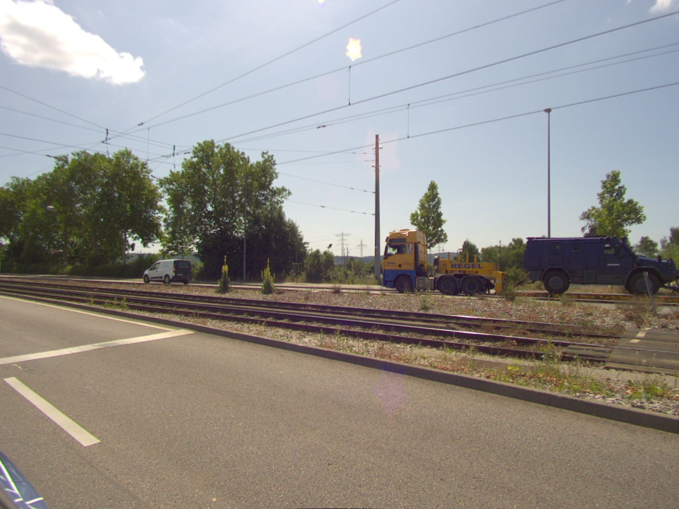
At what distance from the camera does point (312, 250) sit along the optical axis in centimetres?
3824

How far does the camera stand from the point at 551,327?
1003 cm

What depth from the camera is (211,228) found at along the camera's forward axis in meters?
44.4

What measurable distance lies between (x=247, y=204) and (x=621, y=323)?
40.9 metres

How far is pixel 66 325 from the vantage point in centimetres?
943

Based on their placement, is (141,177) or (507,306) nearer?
(507,306)

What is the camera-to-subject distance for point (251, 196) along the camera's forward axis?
44.0m

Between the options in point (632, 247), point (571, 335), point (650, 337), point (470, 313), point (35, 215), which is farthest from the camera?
point (35, 215)

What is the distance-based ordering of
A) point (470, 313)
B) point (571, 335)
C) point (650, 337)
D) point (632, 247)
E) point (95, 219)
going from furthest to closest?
point (95, 219), point (632, 247), point (470, 313), point (571, 335), point (650, 337)

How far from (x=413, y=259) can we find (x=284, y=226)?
20.5 meters

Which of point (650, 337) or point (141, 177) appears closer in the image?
point (650, 337)

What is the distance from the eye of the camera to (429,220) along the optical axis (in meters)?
33.5

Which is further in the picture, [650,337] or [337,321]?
[337,321]

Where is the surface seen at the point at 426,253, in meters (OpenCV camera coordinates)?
(5.13, -0.02, 25.07)

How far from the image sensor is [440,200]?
3408 centimetres

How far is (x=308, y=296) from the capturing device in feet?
61.8

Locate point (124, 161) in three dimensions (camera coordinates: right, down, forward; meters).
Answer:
(-28.16, -11.85, 55.21)

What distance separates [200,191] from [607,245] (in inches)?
1369

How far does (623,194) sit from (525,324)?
2295 cm

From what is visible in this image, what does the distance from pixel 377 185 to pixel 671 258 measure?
68.0ft

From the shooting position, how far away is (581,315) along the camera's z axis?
11941 millimetres

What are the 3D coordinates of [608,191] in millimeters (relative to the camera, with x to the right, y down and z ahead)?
(18142, -4096, 28712)

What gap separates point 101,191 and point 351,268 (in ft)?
163
